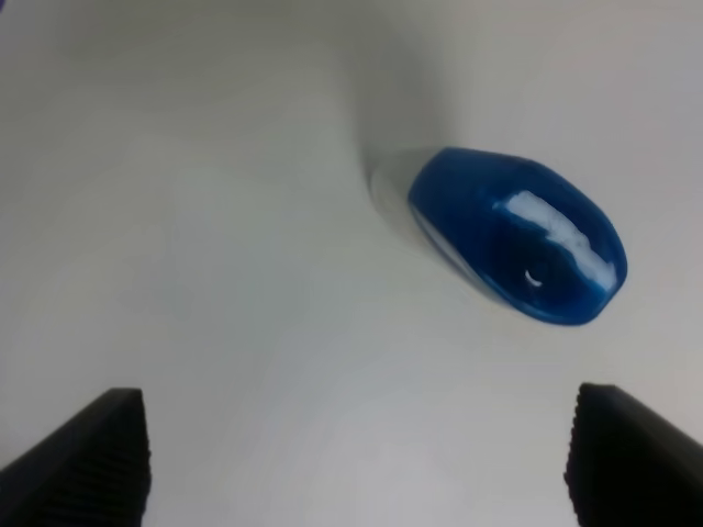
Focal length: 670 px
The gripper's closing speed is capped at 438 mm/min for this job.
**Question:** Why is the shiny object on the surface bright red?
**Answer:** It isn't red; the shiny object is deep blue.

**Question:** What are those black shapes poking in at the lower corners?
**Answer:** They look like the fingers of the gripper.

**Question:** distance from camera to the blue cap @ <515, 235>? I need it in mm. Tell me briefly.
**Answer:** The camera is 166 millimetres from the blue cap @ <515, 235>.

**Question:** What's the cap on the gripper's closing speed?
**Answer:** 438 mm/min

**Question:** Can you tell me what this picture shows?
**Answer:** A glossy, rounded object lies on a plain pale surface, with two dark gripper fingers reaching in from the bottom corners.

